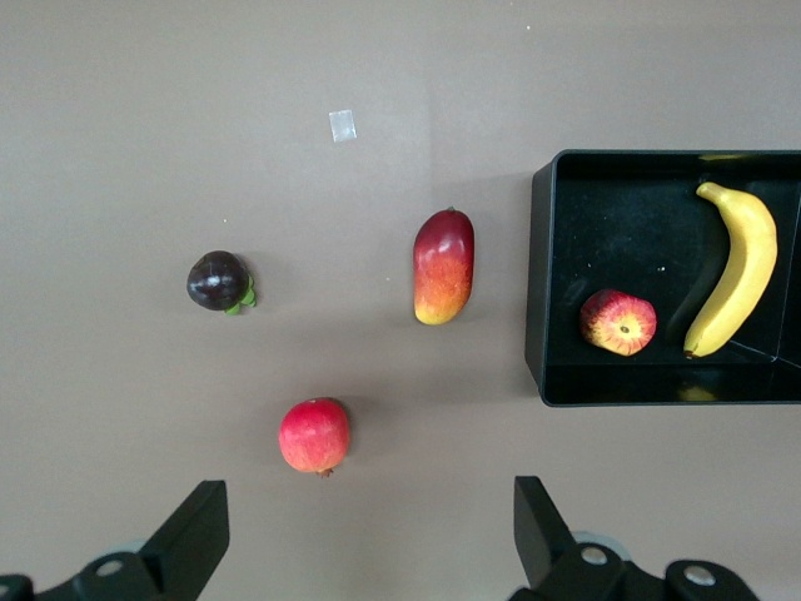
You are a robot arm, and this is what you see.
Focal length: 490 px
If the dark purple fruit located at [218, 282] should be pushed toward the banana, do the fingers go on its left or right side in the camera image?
left
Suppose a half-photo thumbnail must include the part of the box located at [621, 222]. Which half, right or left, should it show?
right
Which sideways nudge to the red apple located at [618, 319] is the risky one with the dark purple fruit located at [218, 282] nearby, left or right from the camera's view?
left
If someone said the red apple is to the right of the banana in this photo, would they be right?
no
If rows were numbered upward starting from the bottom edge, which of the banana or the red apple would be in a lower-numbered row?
the red apple
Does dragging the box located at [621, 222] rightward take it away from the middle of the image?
yes
